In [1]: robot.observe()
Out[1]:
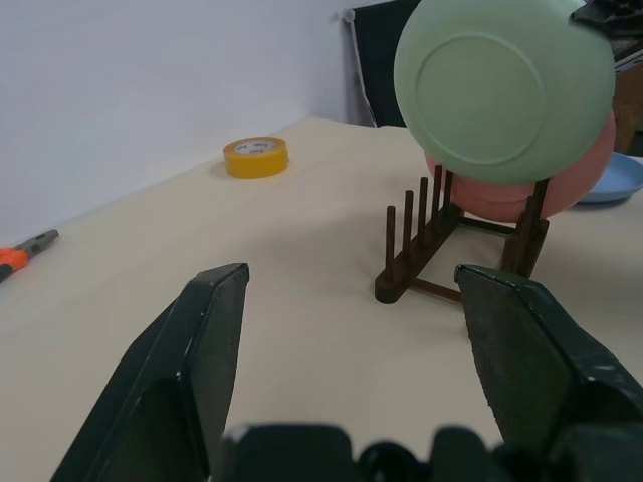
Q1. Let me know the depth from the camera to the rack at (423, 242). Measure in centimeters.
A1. 39.1 centimeters

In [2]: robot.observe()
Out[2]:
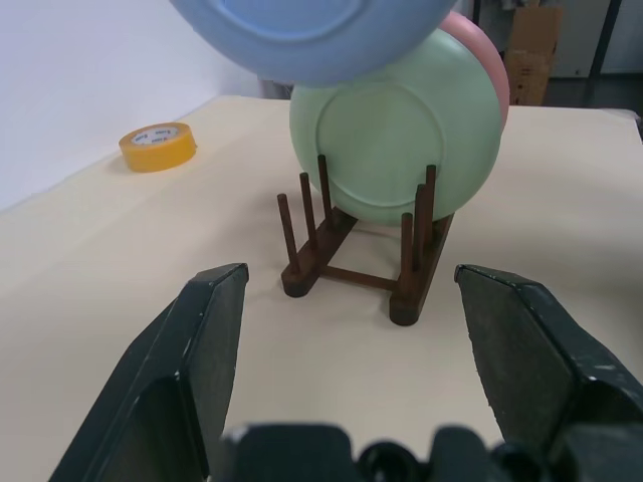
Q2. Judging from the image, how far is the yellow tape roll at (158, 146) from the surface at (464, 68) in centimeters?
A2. 43.9 centimeters

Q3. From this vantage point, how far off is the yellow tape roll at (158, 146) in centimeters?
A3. 55.6 centimeters

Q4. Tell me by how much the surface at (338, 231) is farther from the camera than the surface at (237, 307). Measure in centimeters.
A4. 27.9 centimeters

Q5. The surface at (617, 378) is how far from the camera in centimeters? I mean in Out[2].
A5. 6.0 centimeters

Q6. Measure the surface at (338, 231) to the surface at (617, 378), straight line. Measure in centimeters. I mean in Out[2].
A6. 31.5 centimeters

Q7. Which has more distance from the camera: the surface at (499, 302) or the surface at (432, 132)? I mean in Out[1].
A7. the surface at (432, 132)

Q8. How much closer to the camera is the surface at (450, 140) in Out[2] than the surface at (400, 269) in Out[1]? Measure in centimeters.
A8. 7.3 centimeters

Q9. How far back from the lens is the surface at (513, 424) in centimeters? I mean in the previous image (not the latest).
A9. 7.3 centimeters

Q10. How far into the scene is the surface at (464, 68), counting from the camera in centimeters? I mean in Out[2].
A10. 26.2 centimeters

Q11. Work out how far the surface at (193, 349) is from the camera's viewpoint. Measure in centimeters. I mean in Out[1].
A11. 6.3 centimeters

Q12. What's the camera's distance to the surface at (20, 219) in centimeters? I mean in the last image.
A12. 49.5 centimeters

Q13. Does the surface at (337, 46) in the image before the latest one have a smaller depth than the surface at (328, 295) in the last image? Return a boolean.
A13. false

